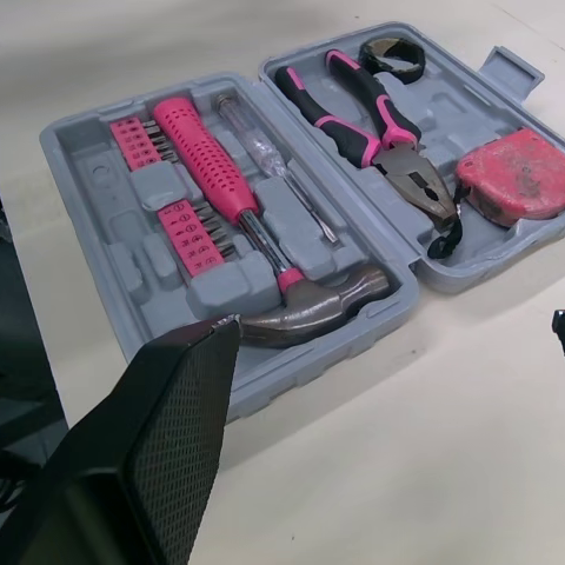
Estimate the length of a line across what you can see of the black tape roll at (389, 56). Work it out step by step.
Actual size ≈ 4.6 cm
Edges: (360, 47), (424, 67)
Size in the image = √((424 - 360)² + (67 - 47)²) = 67 px
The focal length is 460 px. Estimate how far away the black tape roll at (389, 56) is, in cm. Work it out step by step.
Distance from the camera = focal length · actual size / size in the image = 460 · 4.6 / 67 = 31.6 cm
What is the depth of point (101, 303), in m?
0.196
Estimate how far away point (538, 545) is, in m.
0.160
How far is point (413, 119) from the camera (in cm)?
27.8
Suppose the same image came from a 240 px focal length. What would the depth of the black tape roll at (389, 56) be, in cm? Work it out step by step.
Distance from the camera = focal length · actual size / size in the image = 240 · 4.6 / 67 = 16.5 cm
